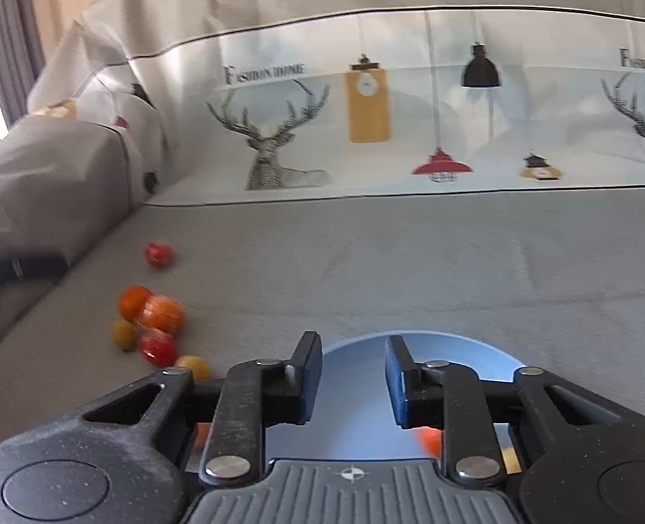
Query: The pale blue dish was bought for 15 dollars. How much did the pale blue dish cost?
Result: The pale blue dish cost 15 dollars.
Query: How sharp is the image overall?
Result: It is fairly soft, with some blur on the small objects and at the left edge.
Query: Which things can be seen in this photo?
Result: Black gripper, pale blue dish, small round fruit-like items, grey cloth, printed fabric with deer and lamps
Query: Which is more close to camera, the spot at pixel column 471, row 273 or the blue bowl at pixel column 443, row 345? Return JSON.
Result: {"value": "blue bowl"}
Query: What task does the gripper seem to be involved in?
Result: It seems to be moving small round items between the cloth surface and a dish.
Query: How much is the distance from the blue bowl at pixel column 443, row 345 to the spot at column 485, row 442 in cm? Return JSON.
Result: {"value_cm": 23.1}
